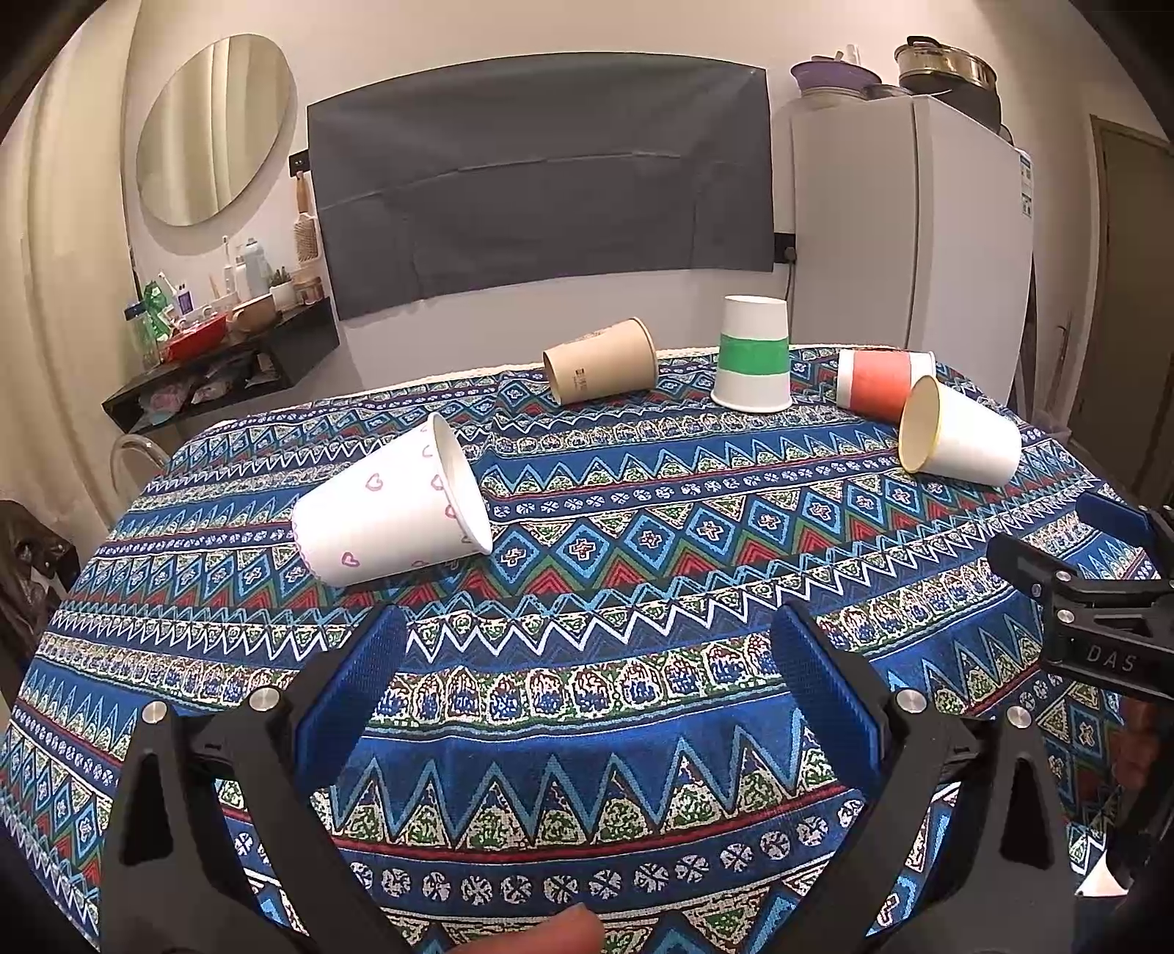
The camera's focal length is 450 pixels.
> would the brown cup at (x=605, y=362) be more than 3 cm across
Yes
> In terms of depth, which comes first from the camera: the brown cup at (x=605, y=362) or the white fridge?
The brown cup
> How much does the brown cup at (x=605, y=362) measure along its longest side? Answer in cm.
9.4 cm
